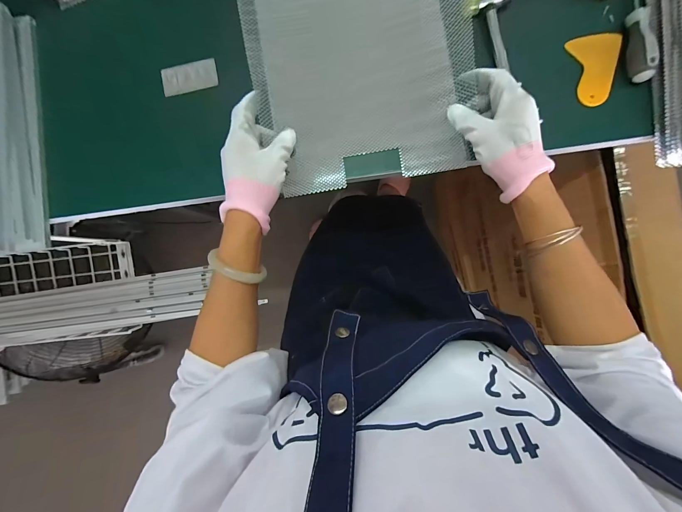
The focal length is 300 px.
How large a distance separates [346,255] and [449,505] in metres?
0.484

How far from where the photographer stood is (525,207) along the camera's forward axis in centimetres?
29.9

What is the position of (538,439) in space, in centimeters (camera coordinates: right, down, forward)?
(12.2, 11.3, 18.5)

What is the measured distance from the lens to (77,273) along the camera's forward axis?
2.070 feet

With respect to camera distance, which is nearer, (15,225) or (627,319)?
(627,319)

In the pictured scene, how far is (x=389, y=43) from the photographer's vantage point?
1.520 ft

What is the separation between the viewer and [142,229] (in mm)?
1094

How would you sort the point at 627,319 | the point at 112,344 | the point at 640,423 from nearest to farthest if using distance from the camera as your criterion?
the point at 640,423 → the point at 627,319 → the point at 112,344

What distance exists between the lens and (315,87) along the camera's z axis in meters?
0.478

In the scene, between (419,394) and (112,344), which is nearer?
(419,394)

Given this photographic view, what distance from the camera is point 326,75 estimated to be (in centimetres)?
47.5

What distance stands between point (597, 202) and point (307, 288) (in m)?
0.494

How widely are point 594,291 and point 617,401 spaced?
10.9 centimetres

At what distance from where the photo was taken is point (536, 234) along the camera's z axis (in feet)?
1.001

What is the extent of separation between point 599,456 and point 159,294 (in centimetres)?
67.0

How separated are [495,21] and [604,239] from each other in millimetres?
346

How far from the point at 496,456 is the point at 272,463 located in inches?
5.69

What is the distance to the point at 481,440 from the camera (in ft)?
0.640

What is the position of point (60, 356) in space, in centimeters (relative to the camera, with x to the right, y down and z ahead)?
(-76.7, 27.4, 81.6)

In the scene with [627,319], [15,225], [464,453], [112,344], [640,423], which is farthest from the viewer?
[112,344]

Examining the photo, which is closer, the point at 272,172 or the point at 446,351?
the point at 446,351

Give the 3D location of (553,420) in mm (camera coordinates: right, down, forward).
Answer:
(144, 111, 202)

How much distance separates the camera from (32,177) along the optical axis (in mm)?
422
